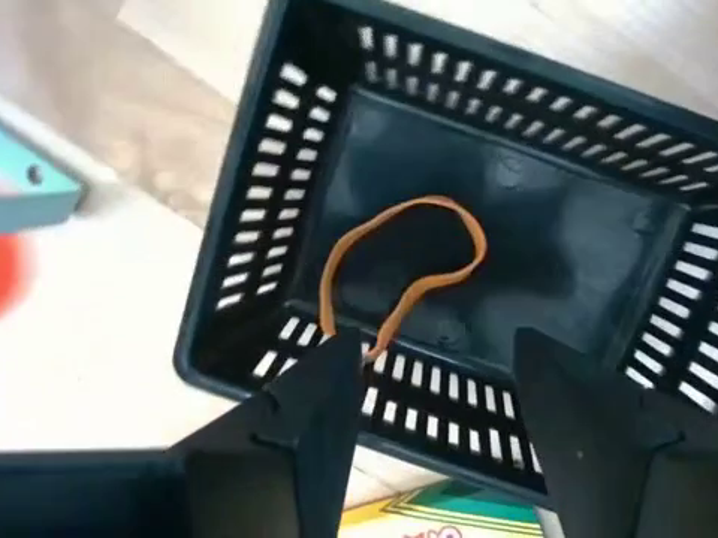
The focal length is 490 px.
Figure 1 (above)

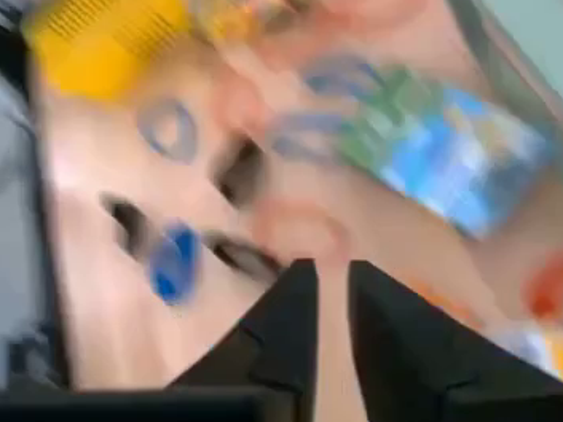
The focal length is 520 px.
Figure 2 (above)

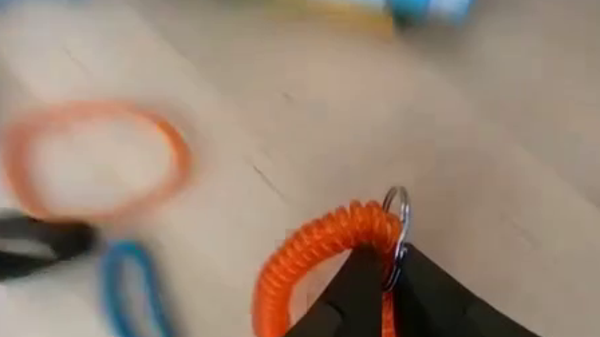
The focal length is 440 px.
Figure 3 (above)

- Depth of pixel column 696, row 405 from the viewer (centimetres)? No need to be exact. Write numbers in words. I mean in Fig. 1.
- Fourteen centimetres
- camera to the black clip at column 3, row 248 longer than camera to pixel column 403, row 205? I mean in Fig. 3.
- Yep
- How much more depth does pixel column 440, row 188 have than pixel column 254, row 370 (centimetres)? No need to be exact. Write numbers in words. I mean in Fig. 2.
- Twenty-four centimetres
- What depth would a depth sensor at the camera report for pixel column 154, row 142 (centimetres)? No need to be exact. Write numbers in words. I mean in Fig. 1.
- Nineteen centimetres
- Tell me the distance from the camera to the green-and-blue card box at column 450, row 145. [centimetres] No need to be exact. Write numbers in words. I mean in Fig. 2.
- Thirty-one centimetres
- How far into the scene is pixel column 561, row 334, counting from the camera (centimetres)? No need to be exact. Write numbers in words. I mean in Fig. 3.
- Eleven centimetres
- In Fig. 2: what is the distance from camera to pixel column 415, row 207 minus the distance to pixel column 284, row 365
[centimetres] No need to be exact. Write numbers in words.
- Twenty-seven centimetres
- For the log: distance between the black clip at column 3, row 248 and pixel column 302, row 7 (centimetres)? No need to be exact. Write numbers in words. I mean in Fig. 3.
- Fourteen centimetres
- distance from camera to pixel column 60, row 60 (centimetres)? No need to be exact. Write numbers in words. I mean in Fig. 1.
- Nineteen centimetres
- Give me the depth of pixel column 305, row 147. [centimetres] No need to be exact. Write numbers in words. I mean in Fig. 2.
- Thirty-nine centimetres
